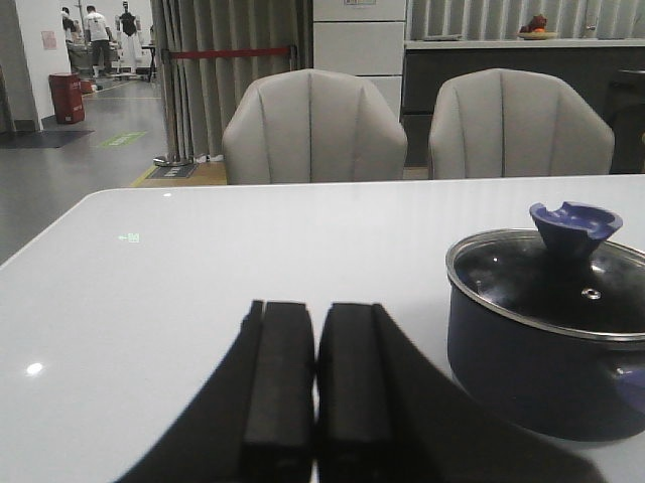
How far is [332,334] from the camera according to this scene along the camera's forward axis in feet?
0.335

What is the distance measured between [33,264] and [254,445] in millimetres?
616

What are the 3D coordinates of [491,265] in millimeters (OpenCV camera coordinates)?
(133, 37, 394)

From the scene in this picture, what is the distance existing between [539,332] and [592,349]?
0.030 metres

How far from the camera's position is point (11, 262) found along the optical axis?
596mm

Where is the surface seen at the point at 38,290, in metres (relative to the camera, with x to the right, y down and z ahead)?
(-0.306, 0.077, 0.535)

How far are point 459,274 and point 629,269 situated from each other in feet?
0.400

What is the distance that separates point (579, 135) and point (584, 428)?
1159mm

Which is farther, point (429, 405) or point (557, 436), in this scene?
point (557, 436)

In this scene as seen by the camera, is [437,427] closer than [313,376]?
Yes

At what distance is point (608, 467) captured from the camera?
1.028 ft

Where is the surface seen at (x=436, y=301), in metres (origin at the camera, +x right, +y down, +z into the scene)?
(0.118, 0.086, 0.515)

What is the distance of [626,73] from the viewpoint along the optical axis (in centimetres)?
218.8

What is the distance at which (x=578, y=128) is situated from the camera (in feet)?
4.295

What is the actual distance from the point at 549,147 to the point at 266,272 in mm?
1070

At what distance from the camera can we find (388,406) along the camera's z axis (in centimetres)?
8.4

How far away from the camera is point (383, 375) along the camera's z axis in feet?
0.296

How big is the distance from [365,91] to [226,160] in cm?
42.2

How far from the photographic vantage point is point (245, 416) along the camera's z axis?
76 millimetres

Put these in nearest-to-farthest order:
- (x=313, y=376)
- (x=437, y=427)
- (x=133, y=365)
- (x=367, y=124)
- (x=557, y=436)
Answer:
(x=437, y=427), (x=313, y=376), (x=557, y=436), (x=133, y=365), (x=367, y=124)

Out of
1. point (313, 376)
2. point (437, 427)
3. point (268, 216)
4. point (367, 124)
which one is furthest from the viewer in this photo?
point (367, 124)

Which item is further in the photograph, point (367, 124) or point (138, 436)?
point (367, 124)

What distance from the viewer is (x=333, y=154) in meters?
1.375
